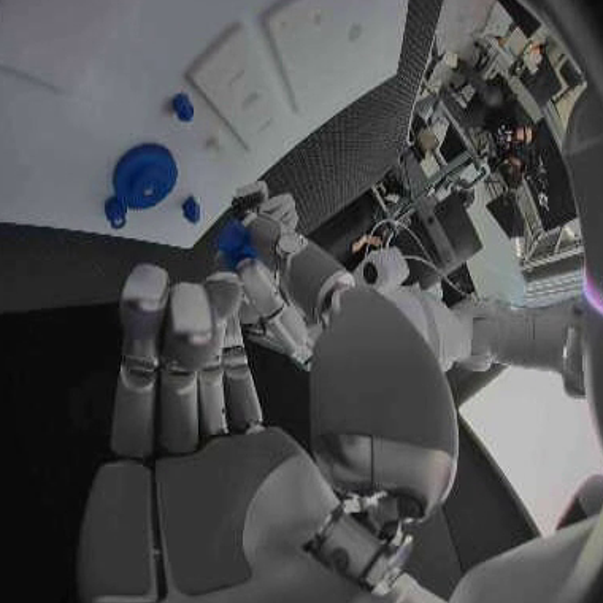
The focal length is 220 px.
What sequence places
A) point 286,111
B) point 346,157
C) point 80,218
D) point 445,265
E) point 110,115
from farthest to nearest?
point 445,265
point 346,157
point 286,111
point 80,218
point 110,115

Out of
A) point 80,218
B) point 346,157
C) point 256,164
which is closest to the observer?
point 80,218

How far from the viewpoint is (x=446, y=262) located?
0.997 meters

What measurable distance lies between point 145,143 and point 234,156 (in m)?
0.103

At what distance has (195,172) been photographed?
19.5cm

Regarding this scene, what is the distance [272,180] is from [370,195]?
106.7cm

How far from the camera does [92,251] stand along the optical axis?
6.55 inches

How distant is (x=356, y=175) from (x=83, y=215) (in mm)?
508

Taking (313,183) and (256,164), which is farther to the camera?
(313,183)

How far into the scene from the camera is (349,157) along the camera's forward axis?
381 millimetres

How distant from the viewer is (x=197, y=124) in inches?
5.88

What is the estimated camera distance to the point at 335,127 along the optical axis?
276mm

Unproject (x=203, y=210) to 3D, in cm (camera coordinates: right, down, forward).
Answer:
(-12.8, -10.0, 25.9)

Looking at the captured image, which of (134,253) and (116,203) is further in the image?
(134,253)

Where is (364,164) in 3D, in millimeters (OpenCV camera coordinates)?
(147, -243, 439)

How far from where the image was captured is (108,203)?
136 mm

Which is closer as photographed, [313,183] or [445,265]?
[313,183]

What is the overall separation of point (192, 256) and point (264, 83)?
10.59 inches

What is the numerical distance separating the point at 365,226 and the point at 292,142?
1.168 m

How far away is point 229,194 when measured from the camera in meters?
0.265

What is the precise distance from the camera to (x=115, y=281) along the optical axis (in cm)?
23.7

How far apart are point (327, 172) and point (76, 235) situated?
0.399 m

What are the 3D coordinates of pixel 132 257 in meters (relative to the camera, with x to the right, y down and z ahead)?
(-0.228, -0.050, 0.230)
